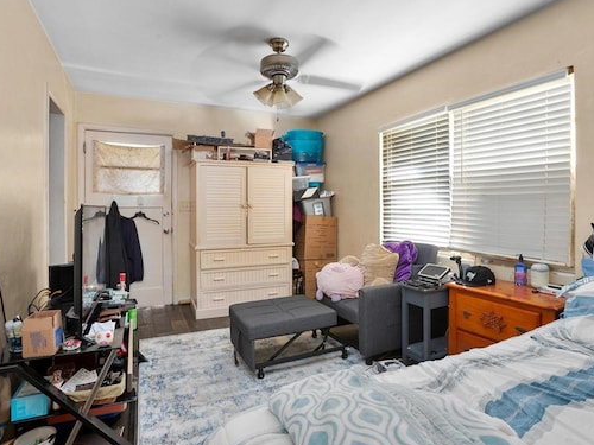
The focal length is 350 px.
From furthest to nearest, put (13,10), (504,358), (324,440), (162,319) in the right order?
(162,319) → (13,10) → (504,358) → (324,440)

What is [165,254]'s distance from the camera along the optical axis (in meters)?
4.53

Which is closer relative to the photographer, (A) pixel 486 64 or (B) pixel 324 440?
(B) pixel 324 440

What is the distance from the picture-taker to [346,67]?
126 inches

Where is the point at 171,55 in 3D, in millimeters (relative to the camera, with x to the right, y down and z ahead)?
(-1083, -1456, 3018)

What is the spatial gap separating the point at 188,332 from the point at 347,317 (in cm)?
167

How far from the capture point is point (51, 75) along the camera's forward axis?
9.26ft

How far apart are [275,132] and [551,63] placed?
3.52 metres

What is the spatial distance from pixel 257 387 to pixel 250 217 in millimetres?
2206

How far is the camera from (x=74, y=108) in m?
3.95

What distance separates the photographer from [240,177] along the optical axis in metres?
4.24

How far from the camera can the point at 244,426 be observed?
91 centimetres

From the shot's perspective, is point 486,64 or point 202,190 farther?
point 202,190

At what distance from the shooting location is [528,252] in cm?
239

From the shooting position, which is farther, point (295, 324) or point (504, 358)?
point (295, 324)

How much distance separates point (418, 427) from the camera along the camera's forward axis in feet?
2.40

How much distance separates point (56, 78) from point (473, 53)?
346cm

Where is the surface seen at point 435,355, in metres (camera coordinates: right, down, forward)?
(1.03, 0.98, 2.57)

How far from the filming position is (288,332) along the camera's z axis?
8.53ft

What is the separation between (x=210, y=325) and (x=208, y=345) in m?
0.58

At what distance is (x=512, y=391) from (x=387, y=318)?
5.42ft

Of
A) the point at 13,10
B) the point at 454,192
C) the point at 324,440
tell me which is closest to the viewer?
the point at 324,440

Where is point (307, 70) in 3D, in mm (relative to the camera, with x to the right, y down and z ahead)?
(100, -1470, 3308)
